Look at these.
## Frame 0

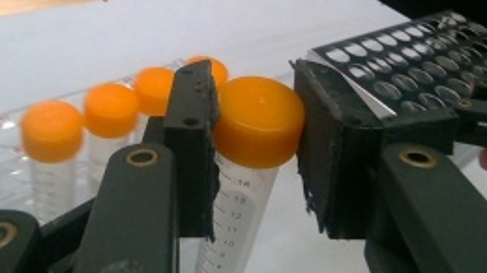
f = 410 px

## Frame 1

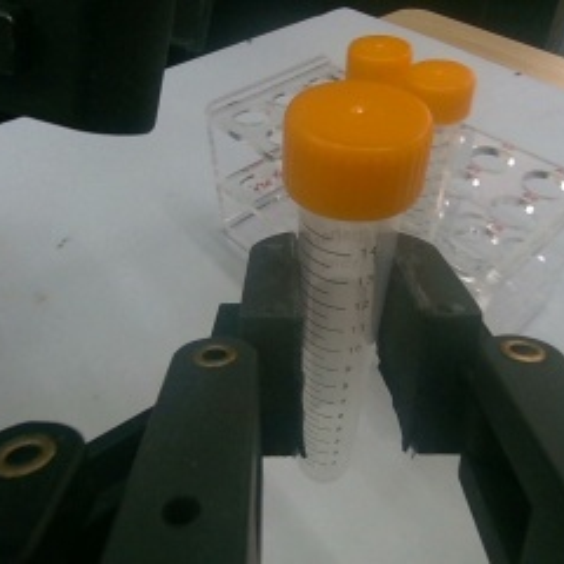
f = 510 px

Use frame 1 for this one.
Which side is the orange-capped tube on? Right.
